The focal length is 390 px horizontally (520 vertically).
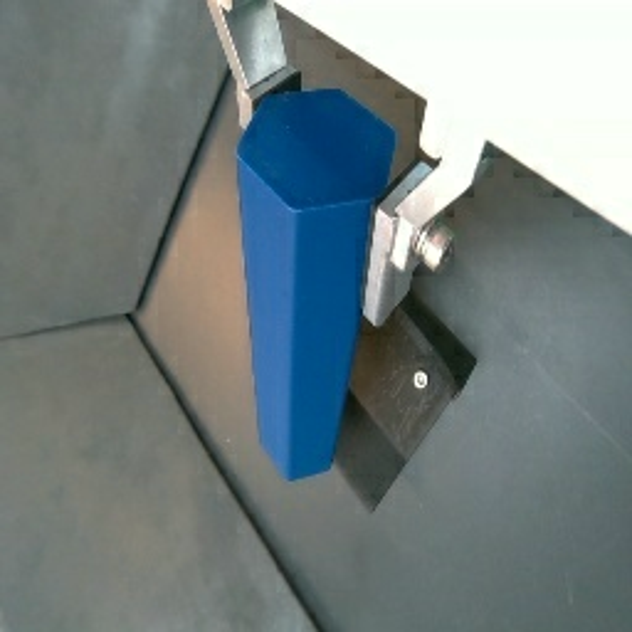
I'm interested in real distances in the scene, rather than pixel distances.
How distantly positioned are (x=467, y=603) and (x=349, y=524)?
3.86 inches

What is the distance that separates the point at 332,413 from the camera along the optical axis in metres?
0.182

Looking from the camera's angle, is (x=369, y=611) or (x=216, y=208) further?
(x=216, y=208)

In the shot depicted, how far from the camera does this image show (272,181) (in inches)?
4.29

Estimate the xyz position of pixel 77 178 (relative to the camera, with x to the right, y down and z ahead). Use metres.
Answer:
(-0.227, -0.101, 0.375)

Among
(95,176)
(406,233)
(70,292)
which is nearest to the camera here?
(406,233)

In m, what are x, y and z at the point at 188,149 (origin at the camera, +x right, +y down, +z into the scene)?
(-0.117, -0.122, 0.374)

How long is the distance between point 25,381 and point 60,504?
11.7cm

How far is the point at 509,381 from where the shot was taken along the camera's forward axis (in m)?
0.260

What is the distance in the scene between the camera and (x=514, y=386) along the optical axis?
0.849 feet

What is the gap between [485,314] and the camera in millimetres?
265

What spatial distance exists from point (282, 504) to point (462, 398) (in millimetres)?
182

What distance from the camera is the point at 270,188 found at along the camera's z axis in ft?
0.354

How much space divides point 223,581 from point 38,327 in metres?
0.299

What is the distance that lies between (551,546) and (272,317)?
0.779 feet

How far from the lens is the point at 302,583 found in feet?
1.163

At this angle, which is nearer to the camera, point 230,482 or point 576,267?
point 576,267

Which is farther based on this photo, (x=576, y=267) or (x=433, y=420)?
(x=433, y=420)

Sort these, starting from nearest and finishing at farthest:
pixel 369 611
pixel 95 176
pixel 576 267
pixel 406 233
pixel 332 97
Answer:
pixel 406 233 → pixel 332 97 → pixel 576 267 → pixel 369 611 → pixel 95 176

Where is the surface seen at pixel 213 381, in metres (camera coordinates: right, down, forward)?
(-0.097, 0.050, 0.394)

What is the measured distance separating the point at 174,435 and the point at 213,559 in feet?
0.332

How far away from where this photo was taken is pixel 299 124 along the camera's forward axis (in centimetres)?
12.4

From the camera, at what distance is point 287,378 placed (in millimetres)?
154
